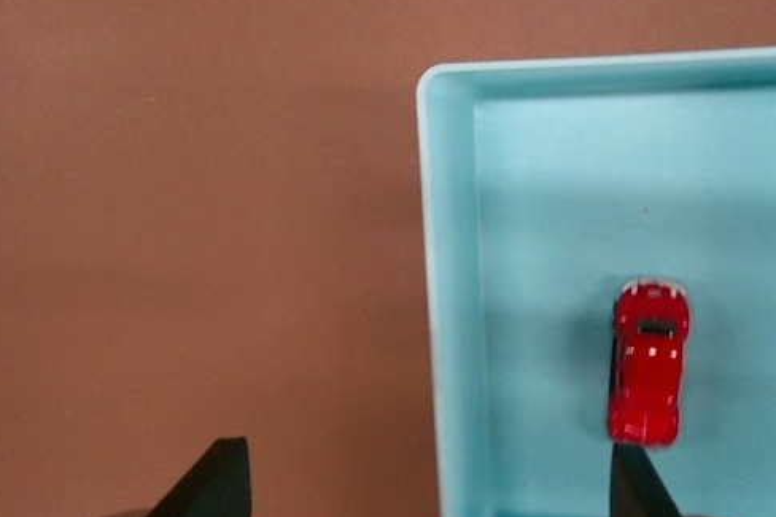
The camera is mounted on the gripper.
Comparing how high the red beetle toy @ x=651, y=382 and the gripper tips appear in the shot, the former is higher.
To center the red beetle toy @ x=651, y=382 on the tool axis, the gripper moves 0.118 meters to the right and 0.053 meters down.
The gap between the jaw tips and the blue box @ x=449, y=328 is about 0.179 meters.
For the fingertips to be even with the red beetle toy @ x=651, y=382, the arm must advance 0.199 meters.
